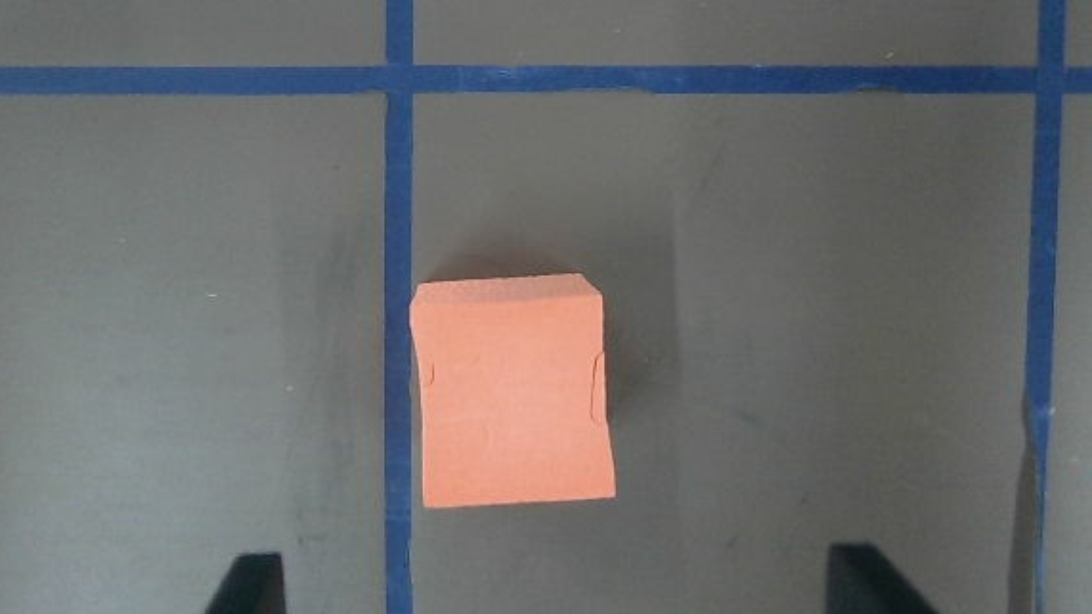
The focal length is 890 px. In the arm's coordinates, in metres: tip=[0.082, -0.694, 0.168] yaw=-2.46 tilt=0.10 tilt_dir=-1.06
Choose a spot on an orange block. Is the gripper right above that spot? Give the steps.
Orange block: at (507, 347)
Spot straight below the gripper: (521, 438)
Offset right in the image ≈ -0.003 m
Offset up in the image ≈ 0.028 m
Image right, in the arm's axes = (cos(yaw), sin(yaw)) = (cos(-2.46), sin(-2.46)) = (-0.777, -0.630)
Image up, in the arm's axes = (-sin(yaw), cos(yaw)) = (0.630, -0.777)
Move = offset right × image right + offset up × image up = -0.003 × (-0.777, -0.630) + 0.028 × (0.630, -0.777) = (0.020, -0.020) m
New position = tip + move = (0.082, -0.694) + (0.020, -0.020) = (0.102, -0.714) m
Distance to move = √(0.020² + (-0.020)²) = 0.028 m
Lined up (within 0.02 m)? 0.028 ≥ 0.02, so no
